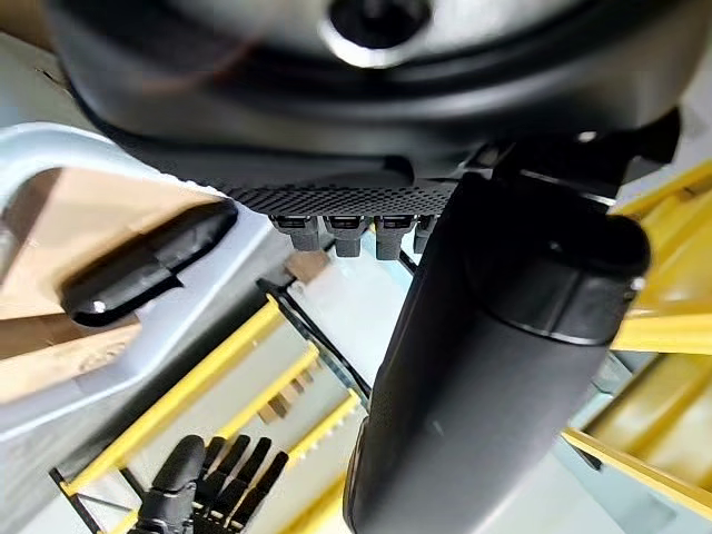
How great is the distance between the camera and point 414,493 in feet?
0.24

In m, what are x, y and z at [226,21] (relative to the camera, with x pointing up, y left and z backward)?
(0.029, 0.016, -0.037)

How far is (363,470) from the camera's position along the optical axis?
0.09 meters

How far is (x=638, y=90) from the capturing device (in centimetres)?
3.9

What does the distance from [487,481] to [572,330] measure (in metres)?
0.04

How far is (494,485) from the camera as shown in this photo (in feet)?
0.22

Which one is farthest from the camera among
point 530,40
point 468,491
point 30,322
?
point 30,322

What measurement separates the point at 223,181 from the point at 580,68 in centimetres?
5.6

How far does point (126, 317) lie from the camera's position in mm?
612

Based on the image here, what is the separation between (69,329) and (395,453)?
0.67 m

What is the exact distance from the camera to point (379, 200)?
81mm

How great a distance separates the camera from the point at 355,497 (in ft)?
0.30

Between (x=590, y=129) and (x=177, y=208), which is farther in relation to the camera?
(x=177, y=208)

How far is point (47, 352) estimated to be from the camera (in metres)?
0.50

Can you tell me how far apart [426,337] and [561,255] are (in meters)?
0.02

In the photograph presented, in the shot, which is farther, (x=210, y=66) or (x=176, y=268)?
(x=176, y=268)

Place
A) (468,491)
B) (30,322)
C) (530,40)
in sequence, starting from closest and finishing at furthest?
(530,40), (468,491), (30,322)

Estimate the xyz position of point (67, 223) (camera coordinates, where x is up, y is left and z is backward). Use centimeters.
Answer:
(7.4, 37.8, -41.6)

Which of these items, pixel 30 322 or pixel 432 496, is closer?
pixel 432 496

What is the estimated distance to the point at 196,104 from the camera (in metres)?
0.04

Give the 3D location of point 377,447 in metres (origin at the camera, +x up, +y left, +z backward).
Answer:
(-0.038, -0.001, -0.076)

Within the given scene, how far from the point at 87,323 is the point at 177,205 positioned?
8.93 inches
